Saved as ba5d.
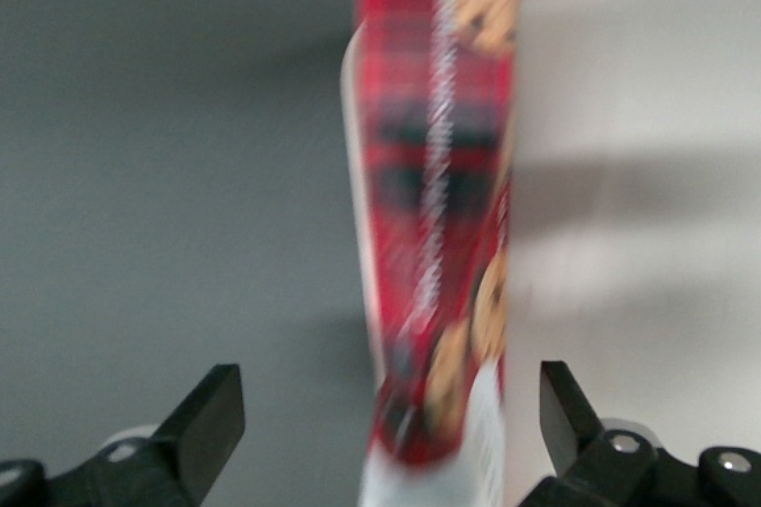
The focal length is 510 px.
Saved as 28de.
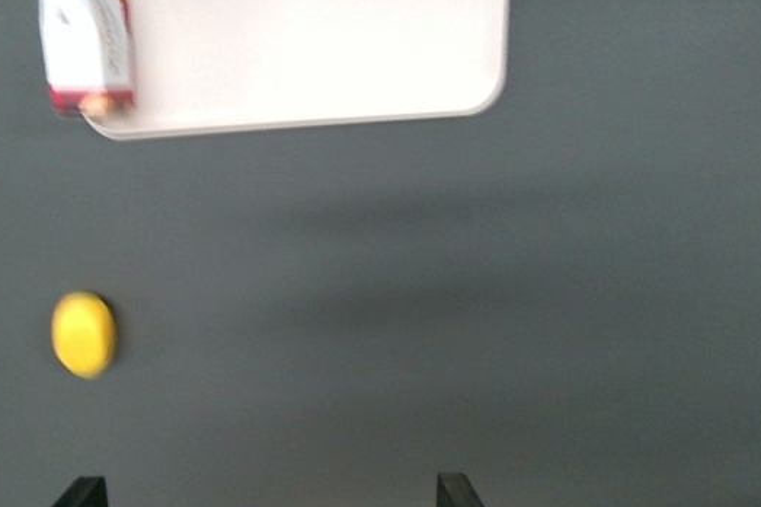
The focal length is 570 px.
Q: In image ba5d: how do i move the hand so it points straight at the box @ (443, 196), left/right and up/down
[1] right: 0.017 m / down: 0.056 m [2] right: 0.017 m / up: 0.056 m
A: 2
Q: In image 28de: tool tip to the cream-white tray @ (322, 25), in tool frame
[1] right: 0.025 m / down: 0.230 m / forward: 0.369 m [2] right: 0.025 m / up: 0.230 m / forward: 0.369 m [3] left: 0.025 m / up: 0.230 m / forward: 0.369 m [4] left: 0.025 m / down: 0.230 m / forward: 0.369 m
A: 2
